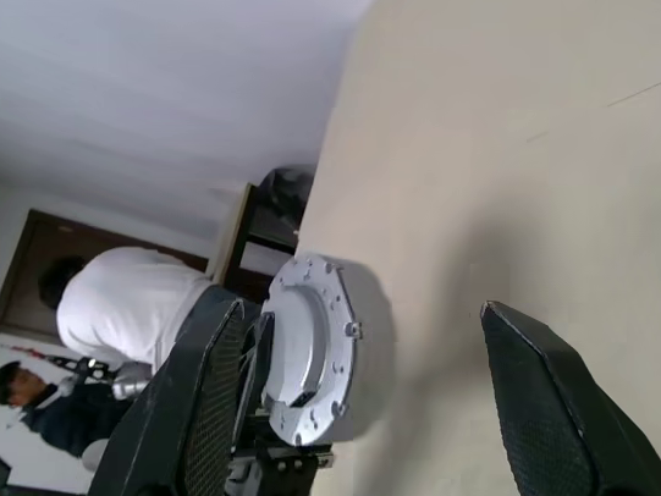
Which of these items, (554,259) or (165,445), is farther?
(554,259)

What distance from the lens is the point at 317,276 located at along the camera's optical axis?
19.7 centimetres

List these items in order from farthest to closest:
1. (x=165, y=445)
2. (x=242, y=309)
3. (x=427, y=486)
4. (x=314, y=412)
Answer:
(x=427, y=486)
(x=314, y=412)
(x=242, y=309)
(x=165, y=445)

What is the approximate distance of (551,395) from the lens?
7.6 cm

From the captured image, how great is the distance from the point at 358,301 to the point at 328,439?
5.2cm

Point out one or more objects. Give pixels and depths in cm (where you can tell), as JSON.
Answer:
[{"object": "housing", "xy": [309, 348], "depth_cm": 17.9}, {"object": "white shirt", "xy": [131, 306]}]

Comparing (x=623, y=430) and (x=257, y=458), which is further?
(x=257, y=458)

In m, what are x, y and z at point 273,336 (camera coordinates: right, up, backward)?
(-0.024, -0.038, -0.205)

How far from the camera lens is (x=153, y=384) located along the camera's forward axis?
73 mm

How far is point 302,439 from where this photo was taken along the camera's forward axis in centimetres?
18.3

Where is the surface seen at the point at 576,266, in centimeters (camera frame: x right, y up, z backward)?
(10.1, -0.8, -20.4)

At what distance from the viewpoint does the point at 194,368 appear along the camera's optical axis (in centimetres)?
7.5

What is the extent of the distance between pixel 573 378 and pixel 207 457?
0.058m

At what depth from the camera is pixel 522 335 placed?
0.086 m

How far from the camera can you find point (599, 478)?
65mm

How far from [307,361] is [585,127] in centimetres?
16.3

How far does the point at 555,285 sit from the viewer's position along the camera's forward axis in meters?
0.209

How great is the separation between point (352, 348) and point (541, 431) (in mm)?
96
